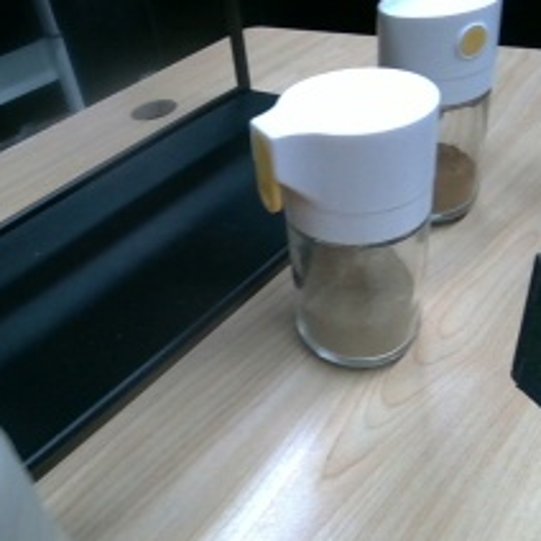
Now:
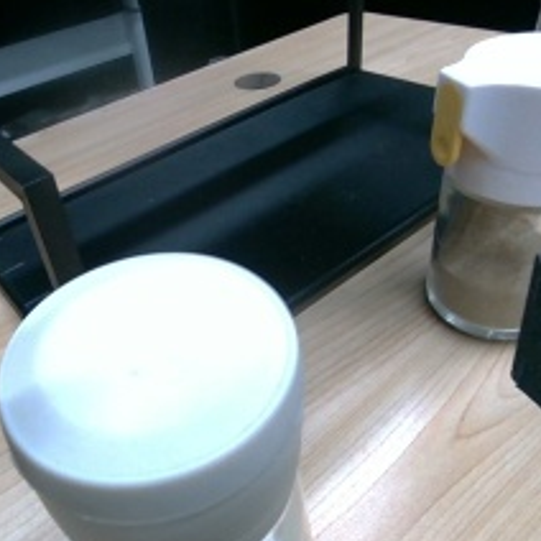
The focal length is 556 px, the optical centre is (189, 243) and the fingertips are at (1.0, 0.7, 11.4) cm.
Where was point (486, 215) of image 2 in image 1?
[327, 254]
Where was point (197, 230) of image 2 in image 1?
[86, 280]
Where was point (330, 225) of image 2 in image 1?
[210, 262]
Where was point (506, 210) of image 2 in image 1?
[342, 248]
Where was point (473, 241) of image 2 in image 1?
[320, 278]
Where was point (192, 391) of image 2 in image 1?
out of view
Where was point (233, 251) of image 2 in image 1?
[117, 299]
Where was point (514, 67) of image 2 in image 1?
[318, 113]
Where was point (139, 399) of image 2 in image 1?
out of view
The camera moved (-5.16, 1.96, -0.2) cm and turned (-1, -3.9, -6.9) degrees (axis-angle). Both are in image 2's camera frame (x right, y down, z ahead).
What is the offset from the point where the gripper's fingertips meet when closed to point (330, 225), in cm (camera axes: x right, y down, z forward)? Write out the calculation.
Match in image 1: (210, 262)
Lens distortion: small
Corrected for the turn = (210, 262) rotated by (1, 3.9, 6.9) degrees = (246, 257)
Shift in x = 246 − 330 = -84 px
Pixels from centre = 246 − 189 = 57 px
Depth = (focal length × move right − pixels from centre × move ahead) / shift = (556 × (-5.16) − 57 × (-0.2)) / (-84) = (-2868.96 − (-11.4)) / (-84) = -2857.56 / (-84) = 34.0 cm
Right of the camera = (x − centre x) × depth / focal length = (330 − 189) × 34.0 / 556 = 8.6 cm
Down from the camera = (y − centre y) × depth / focal length = (225 − 243) × 34.0 / 556 = -1.1 cm
Offset = (right, down, depth) − fingertips = (8.6, -1.1, 34.0) − (1.0, 0.7, 11.4) = (7.6, -1.8, 22.6) cm
Between the fingers? no
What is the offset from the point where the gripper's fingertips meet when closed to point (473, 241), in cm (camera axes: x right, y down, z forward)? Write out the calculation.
Match in image 1: (320, 278)
Lens distortion: small
Corrected for the turn = (320, 278) rotated by (1, 3.9, 6.9) degrees = (356, 287)
Shift in x = 356 − 473 = -117 px
Pixels from centre = 356 − 189 = 167 px
Depth = (focal length × move right − pixels from centre × move ahead) / shift = (556 × (-5.16) − 167 × (-0.2)) / (-117) = (-2868.96 − (-33.4)) / (-117) = -2835.56 / (-117) = 24.2 cm
Right of the camera = (x − centre x) × depth / focal length = (473 − 189) × 24.2 / 556 = 12.4 cm
Down from the camera = (y − centre y) × depth / focal length = (241 − 243) × 24.2 / 556 = -0.1 cm
Offset = (right, down, depth) − fingertips = (12.4, -0.1, 24.2) − (1.0, 0.7, 11.4) = (11.4, -0.8, 12.8) cm
Between the fingers? no
